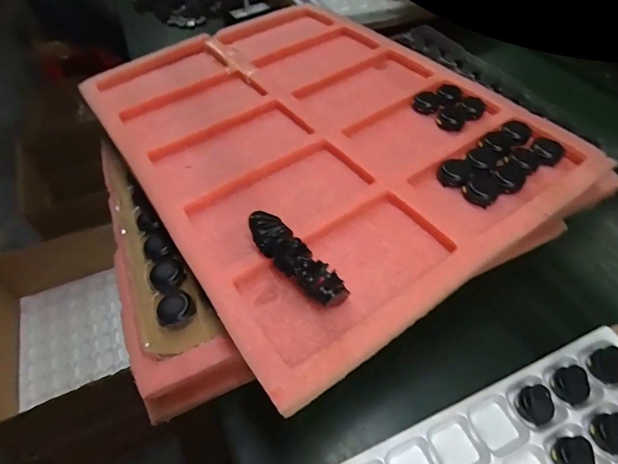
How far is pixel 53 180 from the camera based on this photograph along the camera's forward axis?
980mm

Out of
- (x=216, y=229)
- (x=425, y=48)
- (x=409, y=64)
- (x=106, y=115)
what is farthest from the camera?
(x=425, y=48)

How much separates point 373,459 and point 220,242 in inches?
8.83

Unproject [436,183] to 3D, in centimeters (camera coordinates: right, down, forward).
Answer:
(11.9, -4.5, 34.8)

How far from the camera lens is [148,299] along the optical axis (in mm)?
308

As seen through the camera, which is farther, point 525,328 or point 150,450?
point 150,450

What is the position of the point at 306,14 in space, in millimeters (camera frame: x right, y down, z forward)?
(-3, -333, 568)

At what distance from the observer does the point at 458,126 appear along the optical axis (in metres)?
0.395

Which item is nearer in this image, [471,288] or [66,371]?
[471,288]

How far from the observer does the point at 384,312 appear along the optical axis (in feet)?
0.865

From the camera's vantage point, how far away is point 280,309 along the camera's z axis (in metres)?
0.281

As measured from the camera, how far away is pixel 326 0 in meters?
0.715

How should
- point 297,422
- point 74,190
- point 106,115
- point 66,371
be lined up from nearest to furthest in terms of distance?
point 297,422, point 106,115, point 66,371, point 74,190

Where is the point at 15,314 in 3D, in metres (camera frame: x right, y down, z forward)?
(-0.698, 0.196, 0.867)

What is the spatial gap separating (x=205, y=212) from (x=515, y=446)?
0.338m

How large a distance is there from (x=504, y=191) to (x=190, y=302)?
296mm

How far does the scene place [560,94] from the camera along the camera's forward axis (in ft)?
2.348

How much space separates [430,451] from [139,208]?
350 millimetres

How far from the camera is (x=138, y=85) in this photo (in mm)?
462

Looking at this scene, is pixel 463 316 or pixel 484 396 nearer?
pixel 484 396

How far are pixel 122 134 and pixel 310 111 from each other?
209 millimetres

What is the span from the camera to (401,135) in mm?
397

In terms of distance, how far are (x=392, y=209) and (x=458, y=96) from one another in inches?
7.55
